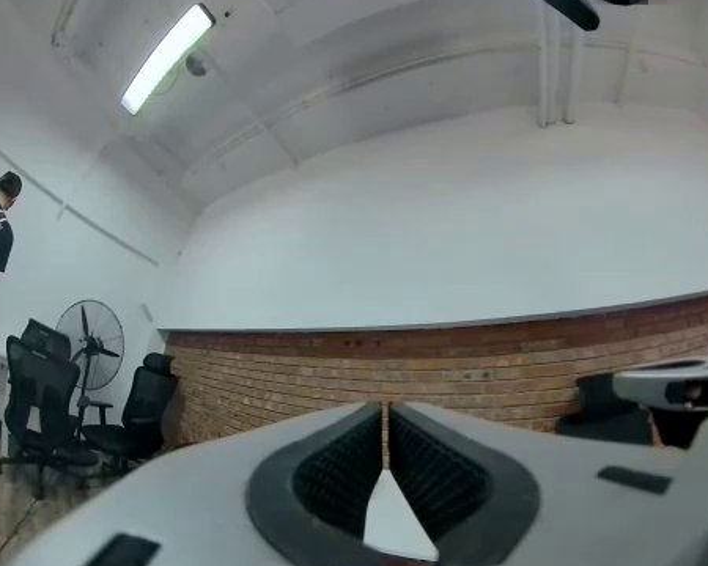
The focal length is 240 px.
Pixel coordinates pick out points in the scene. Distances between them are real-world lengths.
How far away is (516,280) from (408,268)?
20.29 inches

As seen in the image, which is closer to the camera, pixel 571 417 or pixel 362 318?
pixel 571 417

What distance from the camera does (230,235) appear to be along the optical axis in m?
2.167

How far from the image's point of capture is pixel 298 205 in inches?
72.41

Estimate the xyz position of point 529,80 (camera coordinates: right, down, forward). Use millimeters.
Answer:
(1179, -1432, 1073)

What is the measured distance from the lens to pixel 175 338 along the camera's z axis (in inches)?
86.66

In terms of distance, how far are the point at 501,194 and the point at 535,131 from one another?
659 millimetres

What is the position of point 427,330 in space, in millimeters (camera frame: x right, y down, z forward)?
(359, 240, 1117)

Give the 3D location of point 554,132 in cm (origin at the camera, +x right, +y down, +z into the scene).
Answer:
(126.5, -98.6, 105.2)

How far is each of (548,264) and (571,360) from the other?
437 mm

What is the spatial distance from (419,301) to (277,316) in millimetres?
860

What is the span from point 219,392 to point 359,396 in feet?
3.809

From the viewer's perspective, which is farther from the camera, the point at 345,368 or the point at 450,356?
the point at 345,368

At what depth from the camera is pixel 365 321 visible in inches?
44.99

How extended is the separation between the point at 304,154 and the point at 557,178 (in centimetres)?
204.7

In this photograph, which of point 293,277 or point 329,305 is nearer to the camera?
point 329,305

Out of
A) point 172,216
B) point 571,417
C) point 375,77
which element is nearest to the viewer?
point 571,417

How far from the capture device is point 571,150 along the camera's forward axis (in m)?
0.955

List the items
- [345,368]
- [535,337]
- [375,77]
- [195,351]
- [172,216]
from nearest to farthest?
1. [535,337]
2. [345,368]
3. [375,77]
4. [195,351]
5. [172,216]

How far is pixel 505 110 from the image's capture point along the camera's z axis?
1.310m

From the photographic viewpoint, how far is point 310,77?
4.788 ft

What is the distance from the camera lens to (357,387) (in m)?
1.157

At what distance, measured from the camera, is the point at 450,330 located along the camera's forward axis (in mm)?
1062
